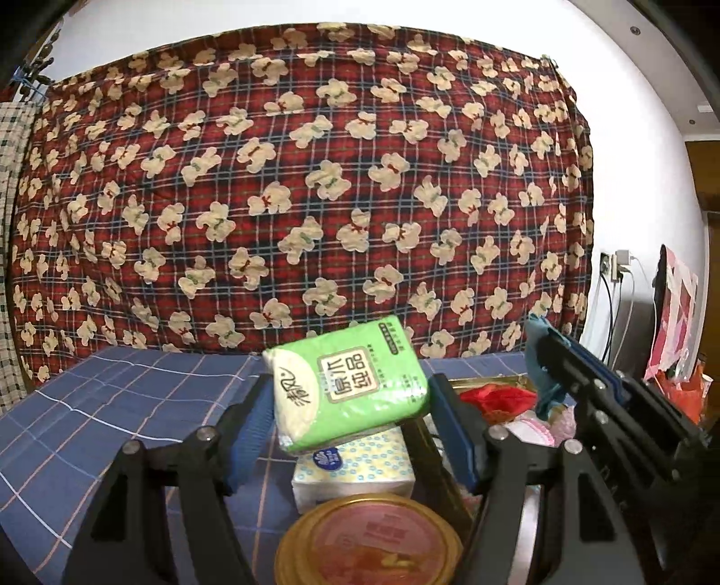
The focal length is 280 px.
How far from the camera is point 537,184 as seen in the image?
506mm

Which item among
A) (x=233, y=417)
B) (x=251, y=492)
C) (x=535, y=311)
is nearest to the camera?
(x=233, y=417)

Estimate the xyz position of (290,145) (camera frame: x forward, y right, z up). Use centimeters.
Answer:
(41.9, -11.0, 28.9)

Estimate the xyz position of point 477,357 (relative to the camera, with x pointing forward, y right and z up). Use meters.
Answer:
(0.564, 0.279, -0.112)

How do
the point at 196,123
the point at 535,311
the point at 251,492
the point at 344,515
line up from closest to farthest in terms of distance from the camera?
the point at 344,515 → the point at 251,492 → the point at 196,123 → the point at 535,311

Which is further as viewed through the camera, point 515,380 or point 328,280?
point 328,280

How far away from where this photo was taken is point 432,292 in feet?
1.769

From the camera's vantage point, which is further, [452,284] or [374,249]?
[452,284]

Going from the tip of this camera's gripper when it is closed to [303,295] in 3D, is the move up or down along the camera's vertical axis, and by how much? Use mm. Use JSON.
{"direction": "up", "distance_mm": 57}

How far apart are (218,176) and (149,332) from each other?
358 millimetres

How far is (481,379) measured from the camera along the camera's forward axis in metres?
0.350

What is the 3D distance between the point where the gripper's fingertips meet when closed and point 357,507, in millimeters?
97

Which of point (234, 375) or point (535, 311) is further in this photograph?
point (535, 311)

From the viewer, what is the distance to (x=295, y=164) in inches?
16.67

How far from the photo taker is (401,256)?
501 mm

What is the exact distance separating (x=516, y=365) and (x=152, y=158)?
87.7cm

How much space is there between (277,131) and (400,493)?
0.554 meters

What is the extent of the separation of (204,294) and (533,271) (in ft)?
2.357

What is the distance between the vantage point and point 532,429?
0.599ft

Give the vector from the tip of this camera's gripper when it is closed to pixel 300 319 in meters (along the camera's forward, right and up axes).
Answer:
(0.369, -0.094, 0.014)

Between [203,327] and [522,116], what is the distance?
0.897m

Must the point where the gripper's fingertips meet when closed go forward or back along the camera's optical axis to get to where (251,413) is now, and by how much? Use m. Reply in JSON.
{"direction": "back", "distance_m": 0.043}

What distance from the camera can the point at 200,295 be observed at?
45.4 centimetres

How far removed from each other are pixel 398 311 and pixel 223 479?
0.492 meters

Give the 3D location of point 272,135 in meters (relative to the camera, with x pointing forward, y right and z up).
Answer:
(0.416, -0.147, 0.315)

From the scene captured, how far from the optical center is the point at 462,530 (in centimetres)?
13.0

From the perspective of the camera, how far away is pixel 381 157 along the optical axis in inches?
17.34
